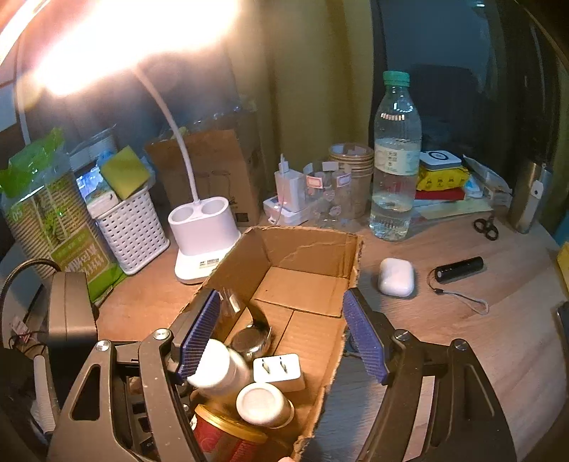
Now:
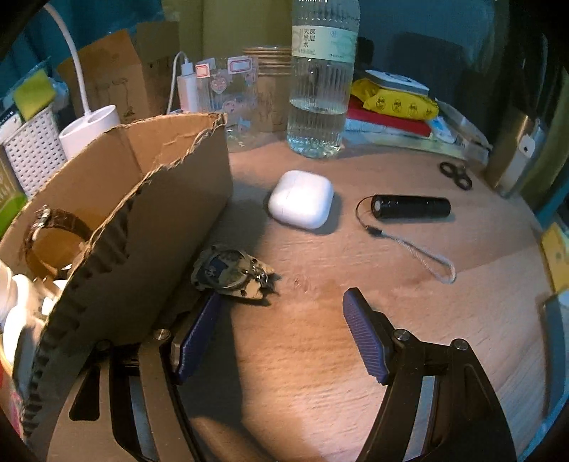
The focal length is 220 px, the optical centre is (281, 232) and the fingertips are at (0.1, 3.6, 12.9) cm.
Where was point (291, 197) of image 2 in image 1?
[393, 279]
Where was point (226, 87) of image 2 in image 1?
[334, 197]
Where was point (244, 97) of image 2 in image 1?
[345, 202]
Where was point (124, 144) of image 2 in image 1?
[258, 242]
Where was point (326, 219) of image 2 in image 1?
[413, 289]
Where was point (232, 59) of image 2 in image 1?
[338, 176]
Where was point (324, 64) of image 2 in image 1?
[402, 178]
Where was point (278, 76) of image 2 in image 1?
[361, 178]
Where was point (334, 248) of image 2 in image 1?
[418, 306]
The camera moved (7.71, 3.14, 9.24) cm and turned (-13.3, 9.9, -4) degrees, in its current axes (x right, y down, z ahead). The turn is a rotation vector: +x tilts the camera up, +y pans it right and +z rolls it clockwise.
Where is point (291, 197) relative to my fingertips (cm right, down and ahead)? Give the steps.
Same point in image 1: (393, 279)
Lens distortion: too large to triangulate
Depth by eye ≈ 15.3 cm
Right of the camera = (x − centre x) × depth / focal length = (291 − 281) × 15.3 / 220 = 0.7 cm
Down from the camera = (y − centre y) × depth / focal length = (197 − 232) × 15.3 / 220 = -2.4 cm
From the fingertips = (right, down, depth) − fingertips = (0.7, -2.4, 15.3) − (0.1, 3.6, 12.9) = (0.6, -6.0, 2.4) cm
Between the fingers? no
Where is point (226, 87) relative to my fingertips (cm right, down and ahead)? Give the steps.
Same point in image 1: (334, 197)
Lens distortion: too large to triangulate
Depth by eye ≈ 16.6 cm
Right of the camera ≈ -5.1 cm
Down from the camera ≈ -13.3 cm
From the fingertips = (right, down, depth) − fingertips = (-5.1, -13.3, 16.6) − (0.1, 3.6, 12.9) = (-5.2, -16.9, 3.7) cm
Between the fingers? no
